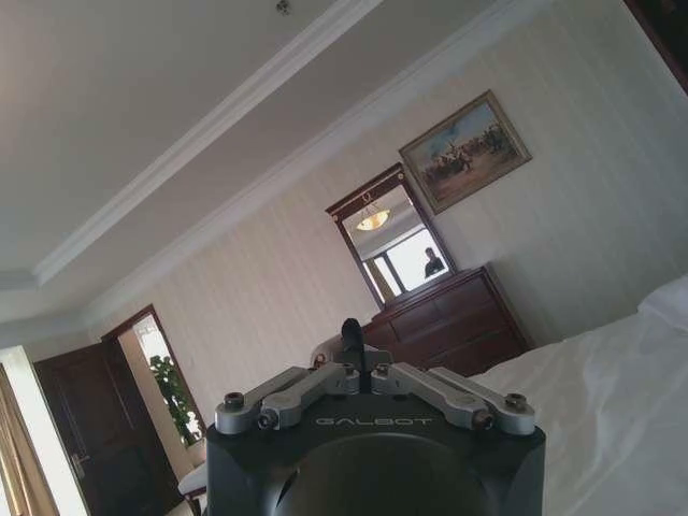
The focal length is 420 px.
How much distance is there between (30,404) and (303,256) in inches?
123.53

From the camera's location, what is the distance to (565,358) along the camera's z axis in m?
1.094

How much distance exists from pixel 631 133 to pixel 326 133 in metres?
2.213

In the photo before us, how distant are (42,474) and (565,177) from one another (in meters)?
5.436

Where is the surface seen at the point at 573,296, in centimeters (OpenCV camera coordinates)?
(166.7, 24.7, 297.1)

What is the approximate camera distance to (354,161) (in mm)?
3562

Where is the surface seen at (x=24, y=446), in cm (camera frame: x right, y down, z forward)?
(-313.7, 184.8, 415.8)

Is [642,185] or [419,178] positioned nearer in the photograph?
[642,185]

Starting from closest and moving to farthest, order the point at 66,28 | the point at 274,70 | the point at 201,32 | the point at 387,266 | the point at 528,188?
the point at 66,28 → the point at 201,32 → the point at 274,70 → the point at 528,188 → the point at 387,266

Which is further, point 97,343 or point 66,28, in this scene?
point 97,343

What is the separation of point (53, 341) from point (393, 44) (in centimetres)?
436.8

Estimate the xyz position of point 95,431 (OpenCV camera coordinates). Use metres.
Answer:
(-2.509, 1.753, 4.291)

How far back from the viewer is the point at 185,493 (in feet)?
11.384

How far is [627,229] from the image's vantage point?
2.817 meters

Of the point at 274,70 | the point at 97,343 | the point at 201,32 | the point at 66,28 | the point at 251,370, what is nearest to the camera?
the point at 66,28

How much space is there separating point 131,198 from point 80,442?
2.677 metres

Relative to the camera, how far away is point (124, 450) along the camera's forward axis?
442.0 cm

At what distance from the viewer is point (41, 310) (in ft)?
13.710

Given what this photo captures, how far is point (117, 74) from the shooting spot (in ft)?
7.016

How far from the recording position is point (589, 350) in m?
1.064

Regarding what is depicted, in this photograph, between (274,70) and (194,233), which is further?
(194,233)

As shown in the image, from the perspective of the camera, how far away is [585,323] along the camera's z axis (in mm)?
2943

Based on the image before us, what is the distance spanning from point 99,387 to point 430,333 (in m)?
3.722
